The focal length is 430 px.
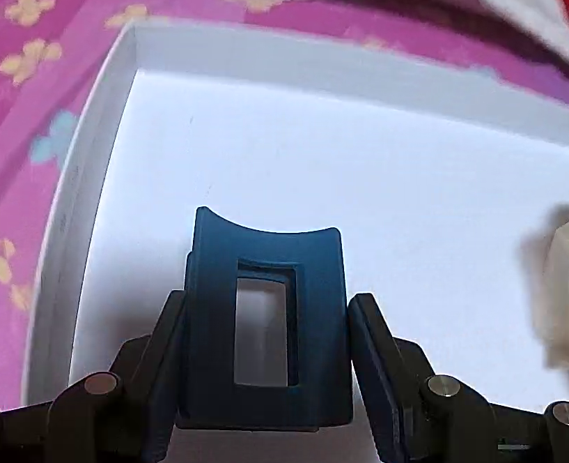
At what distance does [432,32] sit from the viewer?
0.306m

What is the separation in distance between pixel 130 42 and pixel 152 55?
0.62 inches

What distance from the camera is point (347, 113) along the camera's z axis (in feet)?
0.751

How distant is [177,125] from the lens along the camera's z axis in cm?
20.0

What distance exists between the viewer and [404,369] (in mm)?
84

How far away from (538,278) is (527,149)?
10.2 cm

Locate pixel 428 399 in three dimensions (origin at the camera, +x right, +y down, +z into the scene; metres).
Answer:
(0.028, 0.033, 0.075)

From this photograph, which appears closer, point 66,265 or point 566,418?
point 566,418

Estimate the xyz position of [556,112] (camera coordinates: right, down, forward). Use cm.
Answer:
(19.1, -7.9, 24.9)

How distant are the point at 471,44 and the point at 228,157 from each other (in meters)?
0.251

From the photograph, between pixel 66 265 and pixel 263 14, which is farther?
pixel 263 14

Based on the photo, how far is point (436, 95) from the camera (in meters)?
0.237

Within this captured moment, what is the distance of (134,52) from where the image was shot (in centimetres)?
19.7

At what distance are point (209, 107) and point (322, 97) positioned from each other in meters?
0.064

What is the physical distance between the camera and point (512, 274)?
0.659ft

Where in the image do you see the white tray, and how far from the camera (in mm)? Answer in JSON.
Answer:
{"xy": [248, 54], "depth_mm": 210}

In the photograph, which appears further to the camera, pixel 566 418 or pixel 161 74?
pixel 161 74

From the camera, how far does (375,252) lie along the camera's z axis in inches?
7.42
